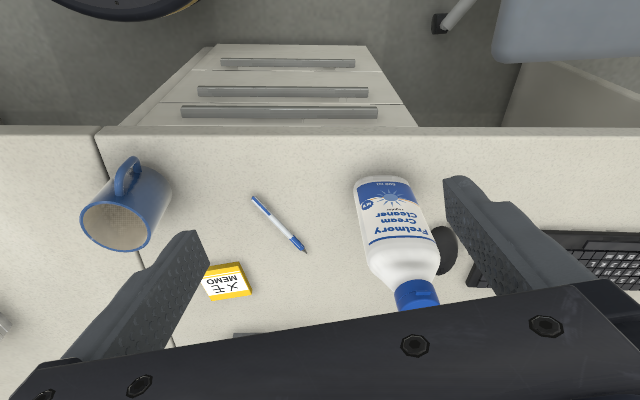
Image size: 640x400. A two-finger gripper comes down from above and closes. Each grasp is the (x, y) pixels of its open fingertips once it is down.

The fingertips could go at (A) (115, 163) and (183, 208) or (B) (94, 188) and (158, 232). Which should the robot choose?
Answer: B

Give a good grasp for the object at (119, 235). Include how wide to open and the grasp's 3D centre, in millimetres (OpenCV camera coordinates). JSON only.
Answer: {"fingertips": [[95, 186], [161, 228]], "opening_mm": 90, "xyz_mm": [-237, 11, 431]}

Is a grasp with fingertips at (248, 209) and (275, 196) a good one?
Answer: No

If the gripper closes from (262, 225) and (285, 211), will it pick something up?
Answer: Yes

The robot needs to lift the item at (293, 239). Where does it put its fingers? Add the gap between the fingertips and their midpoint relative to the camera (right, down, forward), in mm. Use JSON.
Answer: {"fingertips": [[272, 230], [290, 221]], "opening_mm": 33, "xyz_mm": [-60, 40, 531]}

